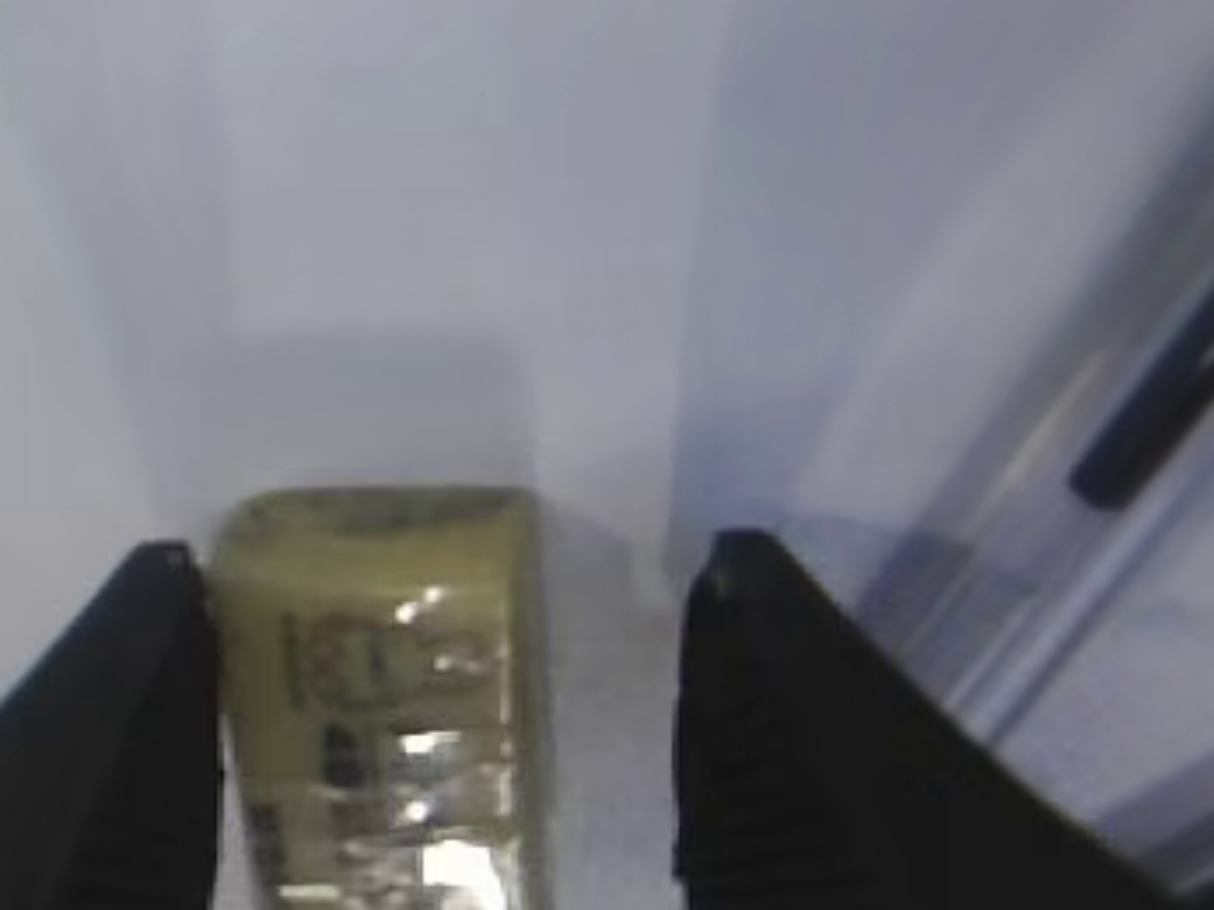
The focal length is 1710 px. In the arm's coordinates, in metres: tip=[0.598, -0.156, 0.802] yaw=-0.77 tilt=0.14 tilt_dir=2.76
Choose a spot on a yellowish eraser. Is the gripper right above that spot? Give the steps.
Yellowish eraser: pixel (379, 722)
Spot straight below the gripper: (435, 588)
Error right in the image ~ -0.004 m
Error up in the image ~ -0.008 m
Image right, in the arm's axes = (cos(yaw), sin(yaw)) = (cos(-0.77), sin(-0.77)) = (0.718, -0.696)
Image up, in the arm's axes = (-sin(yaw), cos(yaw)) = (0.696, 0.718)
Move = error right * image right + error up * image up = -0.004 * (0.718, -0.696) + (-0.008) * (0.696, 0.718) = (-0.008, -0.003) m
Target = tip + move = (0.598, -0.156) + (-0.008, -0.003) = (0.590, -0.159) m
Distance to move = sqrt((-0.008)**2 + (-0.003)**2) = 0.009 m
Lined up (within 0.02 m)? 0.009 < 0.02, so yes
